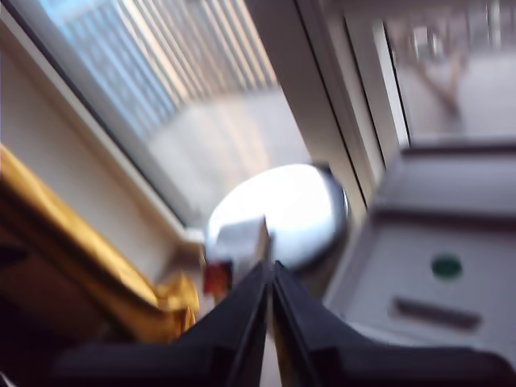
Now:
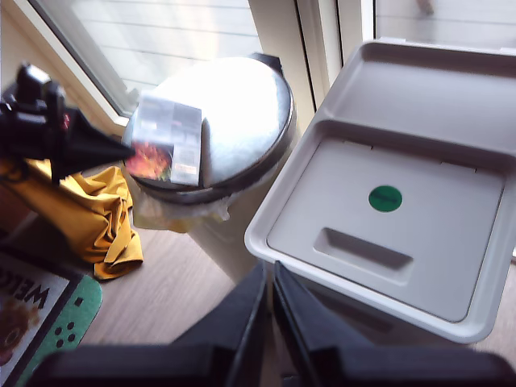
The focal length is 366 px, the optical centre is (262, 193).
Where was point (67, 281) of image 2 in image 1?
out of view
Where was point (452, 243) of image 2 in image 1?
out of view
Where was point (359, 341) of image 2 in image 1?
on the gripper
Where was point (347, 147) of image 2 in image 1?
[402, 228]
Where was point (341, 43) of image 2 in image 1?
[379, 146]
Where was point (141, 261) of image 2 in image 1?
hidden
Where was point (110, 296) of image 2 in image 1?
out of view
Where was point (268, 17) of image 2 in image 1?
[315, 134]
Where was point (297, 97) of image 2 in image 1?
[346, 195]
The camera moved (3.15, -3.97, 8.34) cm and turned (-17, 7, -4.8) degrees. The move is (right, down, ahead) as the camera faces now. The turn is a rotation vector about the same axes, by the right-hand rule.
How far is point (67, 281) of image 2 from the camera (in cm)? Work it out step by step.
In image 1: out of view, so can't triangulate
Depth by eye ≈ 119.9 cm
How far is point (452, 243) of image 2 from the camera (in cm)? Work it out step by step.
In image 1: out of view, so can't triangulate
Depth by eye ≈ 37.3 cm
